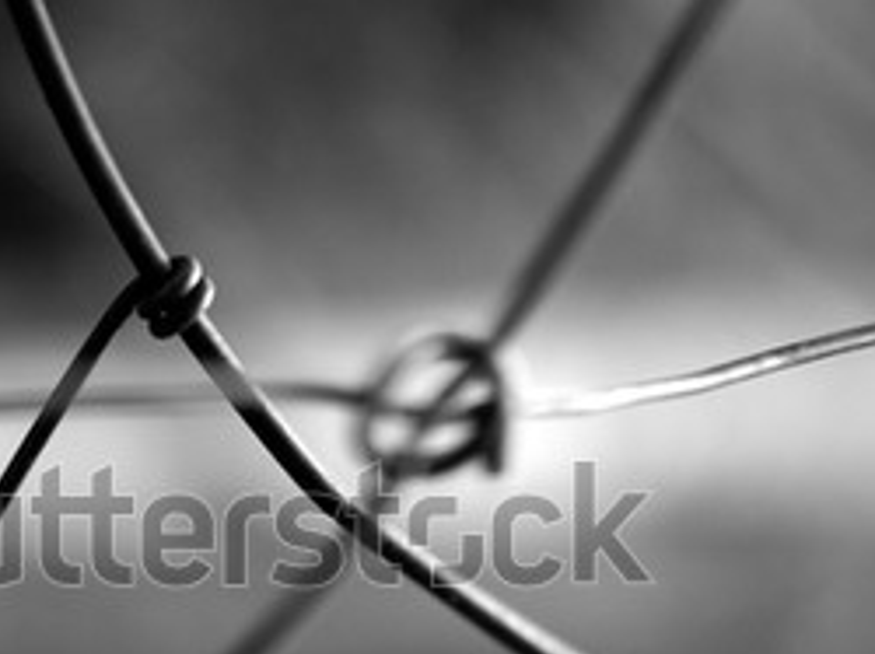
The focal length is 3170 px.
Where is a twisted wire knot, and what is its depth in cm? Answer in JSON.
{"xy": [442, 410], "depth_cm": 37.8}
